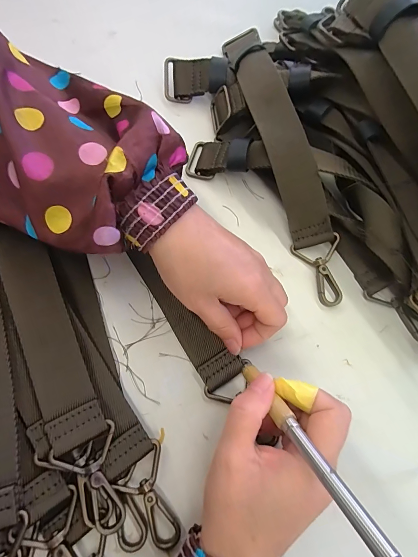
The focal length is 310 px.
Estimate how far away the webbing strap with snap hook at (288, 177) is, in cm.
28.7
